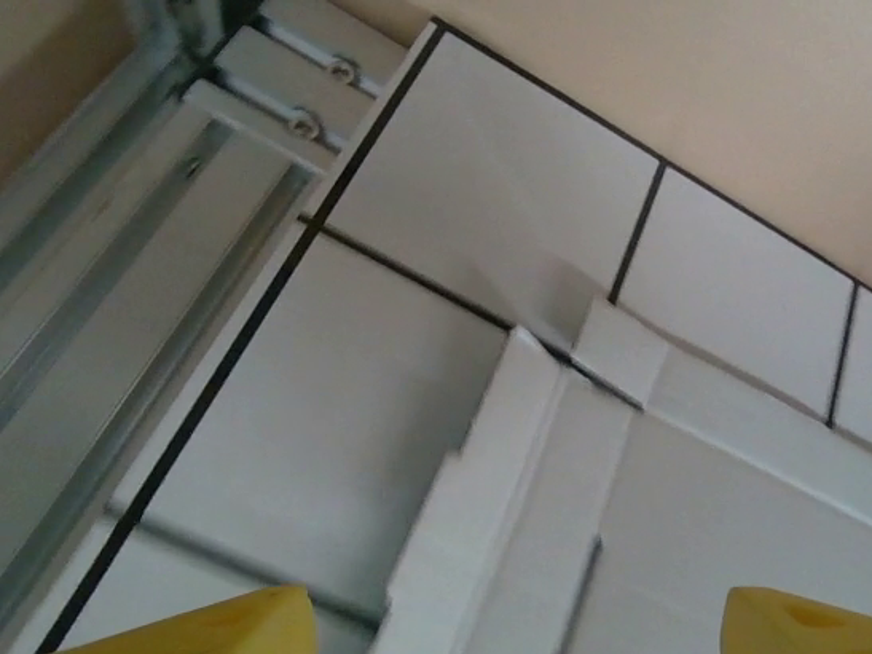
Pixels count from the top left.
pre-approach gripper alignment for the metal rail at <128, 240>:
4.6 inches to the left and 1.1 inches up.
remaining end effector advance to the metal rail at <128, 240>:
4.7 inches.
